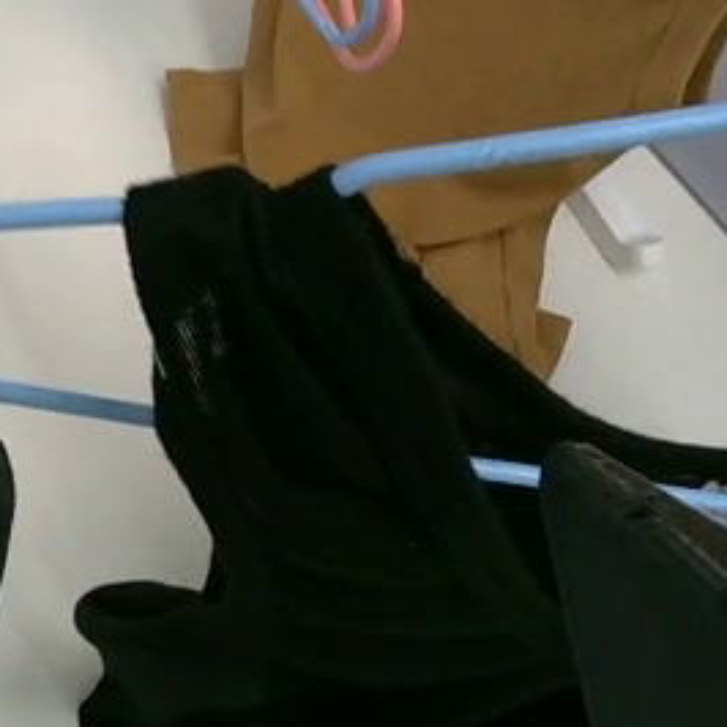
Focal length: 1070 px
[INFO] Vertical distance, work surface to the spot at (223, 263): 0.36 metres
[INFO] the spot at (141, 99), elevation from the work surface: 0.00 metres
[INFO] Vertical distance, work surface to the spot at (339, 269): 0.37 metres
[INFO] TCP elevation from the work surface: 0.36 metres
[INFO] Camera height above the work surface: 0.49 metres
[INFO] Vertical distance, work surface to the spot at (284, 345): 0.35 metres
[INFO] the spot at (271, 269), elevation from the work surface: 0.36 metres
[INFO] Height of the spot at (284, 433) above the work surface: 0.33 metres
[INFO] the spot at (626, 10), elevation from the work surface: 0.17 metres
